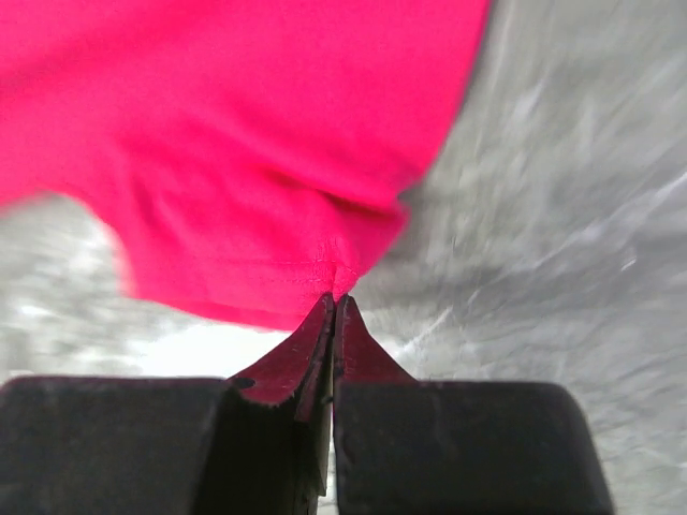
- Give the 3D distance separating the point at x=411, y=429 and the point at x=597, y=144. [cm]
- Approximately 20 centimetres
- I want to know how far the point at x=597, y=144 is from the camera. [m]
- Approximately 0.19 metres
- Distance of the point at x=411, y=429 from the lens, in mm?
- Approximately 31 millimetres
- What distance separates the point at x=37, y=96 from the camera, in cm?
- Approximately 21 centimetres
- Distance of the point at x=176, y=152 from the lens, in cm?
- Approximately 21 centimetres
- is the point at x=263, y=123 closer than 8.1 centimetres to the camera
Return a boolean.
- False
